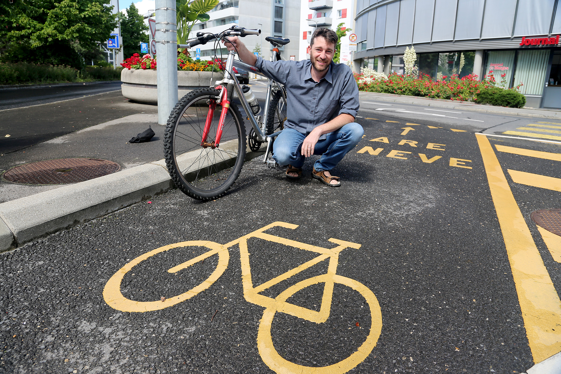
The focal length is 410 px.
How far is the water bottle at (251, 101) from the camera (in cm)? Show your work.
Opposite edges: (243, 85), (258, 113)
Physical span ≈ 34.0 cm
Span in the image = √((258 - 243)² + (113 - 85)²) = 32 px
Depth = focal length × physical span / span in the image = 410 × 34.0 / 32 = 435.6 cm
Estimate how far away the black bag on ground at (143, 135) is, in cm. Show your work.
Opposite edges: (129, 142), (150, 127)
Physical span ≈ 36.0 cm
Span in the image = √((150 - 129)² + (142 - 127)²) = 26 px
Depth = focal length × physical span / span in the image = 410 × 36.0 / 26 = 567.7 cm
